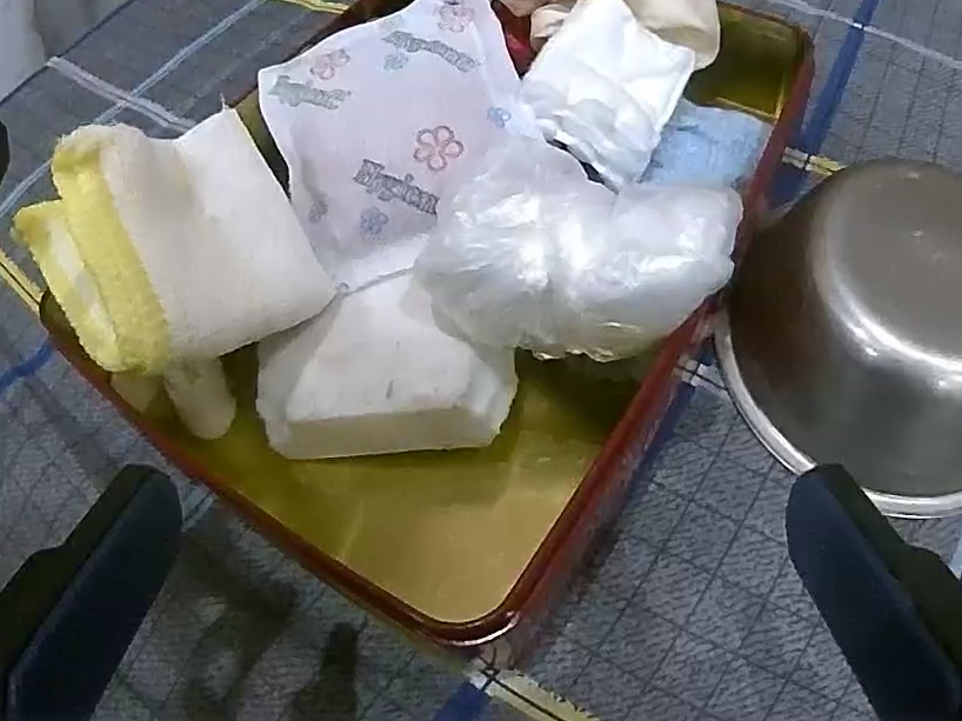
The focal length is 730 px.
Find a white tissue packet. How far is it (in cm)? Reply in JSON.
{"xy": [602, 91], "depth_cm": 22.0}
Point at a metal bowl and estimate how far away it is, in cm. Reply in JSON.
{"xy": [889, 319], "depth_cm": 17.3}
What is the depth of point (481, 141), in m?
0.210
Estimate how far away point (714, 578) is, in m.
0.175
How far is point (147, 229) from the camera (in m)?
0.160
